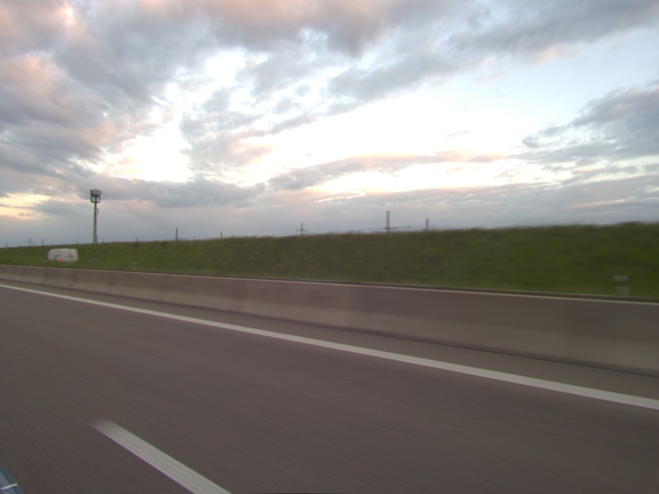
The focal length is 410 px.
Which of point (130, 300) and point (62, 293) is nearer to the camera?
point (130, 300)

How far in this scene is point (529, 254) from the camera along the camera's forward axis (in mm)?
27797

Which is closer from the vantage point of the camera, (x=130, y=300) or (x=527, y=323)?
(x=527, y=323)

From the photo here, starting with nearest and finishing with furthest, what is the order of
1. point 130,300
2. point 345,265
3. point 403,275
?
point 130,300 < point 403,275 < point 345,265

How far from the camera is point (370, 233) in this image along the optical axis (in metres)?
39.9

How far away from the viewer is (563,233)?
93.8ft

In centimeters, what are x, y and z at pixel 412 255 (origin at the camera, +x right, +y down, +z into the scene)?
(642, 62, 3280)

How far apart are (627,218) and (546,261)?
6538 millimetres

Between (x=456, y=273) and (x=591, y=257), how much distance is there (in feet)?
25.1

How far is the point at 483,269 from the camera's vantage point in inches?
1110

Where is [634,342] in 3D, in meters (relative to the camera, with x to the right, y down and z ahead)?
(3.69, 1.13, 5.25)

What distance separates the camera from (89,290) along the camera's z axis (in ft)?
48.9

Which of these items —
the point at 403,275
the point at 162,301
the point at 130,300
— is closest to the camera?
the point at 162,301

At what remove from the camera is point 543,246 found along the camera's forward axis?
91.7 ft

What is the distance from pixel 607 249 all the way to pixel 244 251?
1302 inches

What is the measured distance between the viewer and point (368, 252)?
35.8 m

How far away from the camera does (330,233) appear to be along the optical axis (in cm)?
4233

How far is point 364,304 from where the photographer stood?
304 inches

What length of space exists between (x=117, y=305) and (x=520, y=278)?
23.0m

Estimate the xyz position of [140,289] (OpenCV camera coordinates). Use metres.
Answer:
(-6.01, 1.30, 12.68)

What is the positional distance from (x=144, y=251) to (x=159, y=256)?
284 inches

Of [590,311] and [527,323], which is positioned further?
[527,323]

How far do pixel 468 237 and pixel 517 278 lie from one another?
22.2 ft
